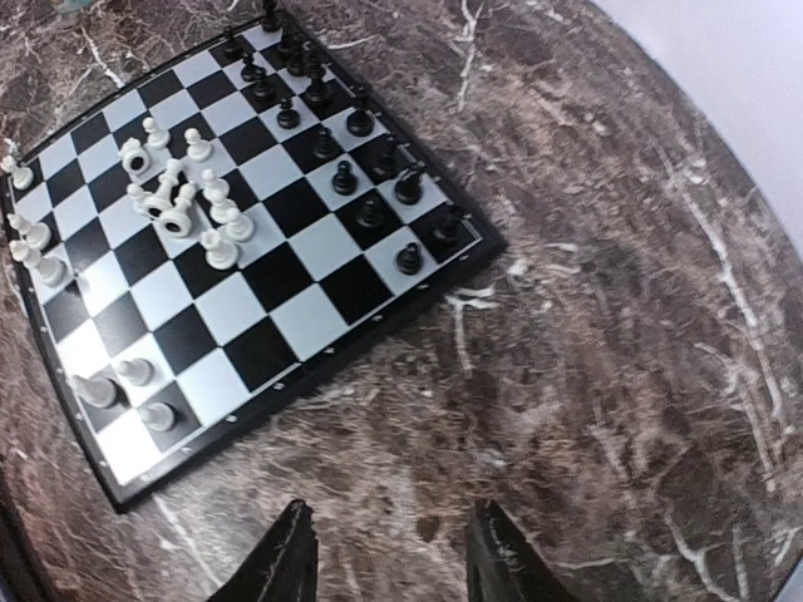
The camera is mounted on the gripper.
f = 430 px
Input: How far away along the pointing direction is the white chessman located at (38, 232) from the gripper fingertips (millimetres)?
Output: Approx. 153mm.
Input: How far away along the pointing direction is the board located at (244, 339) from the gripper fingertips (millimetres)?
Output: Approx. 132mm.
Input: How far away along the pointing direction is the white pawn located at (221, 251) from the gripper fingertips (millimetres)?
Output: Approx. 152mm.
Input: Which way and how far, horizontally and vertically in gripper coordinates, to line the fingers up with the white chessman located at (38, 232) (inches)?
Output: 9.2in left and 1.4in up.
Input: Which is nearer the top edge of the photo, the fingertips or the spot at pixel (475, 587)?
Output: The fingertips.
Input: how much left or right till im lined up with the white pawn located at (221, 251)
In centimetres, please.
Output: 9.4cm left.
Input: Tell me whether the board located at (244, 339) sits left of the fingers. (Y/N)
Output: Y.
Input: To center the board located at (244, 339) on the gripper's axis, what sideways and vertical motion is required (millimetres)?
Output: 80mm left and 28mm down.
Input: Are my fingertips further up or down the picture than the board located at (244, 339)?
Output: Down.
